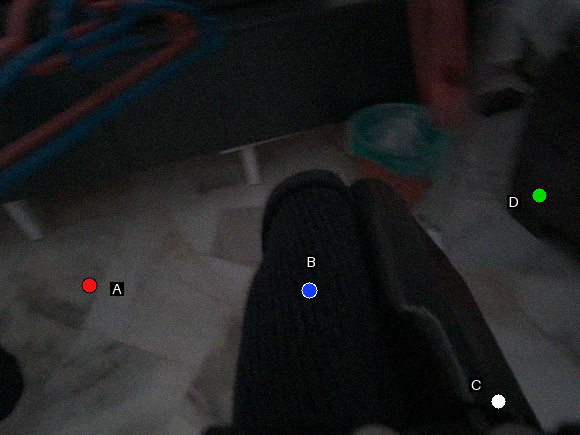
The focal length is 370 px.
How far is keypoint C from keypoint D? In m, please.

1.106 m.

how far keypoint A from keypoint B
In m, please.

1.192 m.

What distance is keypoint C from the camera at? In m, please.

0.066 m.

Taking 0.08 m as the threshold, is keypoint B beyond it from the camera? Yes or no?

No.

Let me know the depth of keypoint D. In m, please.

0.975 m.

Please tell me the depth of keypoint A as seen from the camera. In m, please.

1.077 m.

